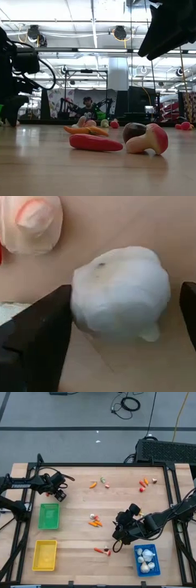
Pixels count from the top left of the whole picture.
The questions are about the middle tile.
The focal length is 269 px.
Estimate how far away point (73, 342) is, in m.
0.116
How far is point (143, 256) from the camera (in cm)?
9.7
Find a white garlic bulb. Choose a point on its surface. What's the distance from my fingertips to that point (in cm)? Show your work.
Where the fingertips would meet: at (127, 302), depth ≈ 11.0 cm
White garlic bulb: at (120, 293), depth ≈ 8.8 cm
Ahead = object depth − fingertip depth = 8.8 − 11.0 = -2.2 cm
Right of the fingertips ≈ -0.4 cm
Down from the fingertips ≈ -0.7 cm
Distance = √(ahead² + right² + down²) = √((-2.2)² + (-0.4)² + (-0.7)²) = 2.3 cm
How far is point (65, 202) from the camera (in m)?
0.113
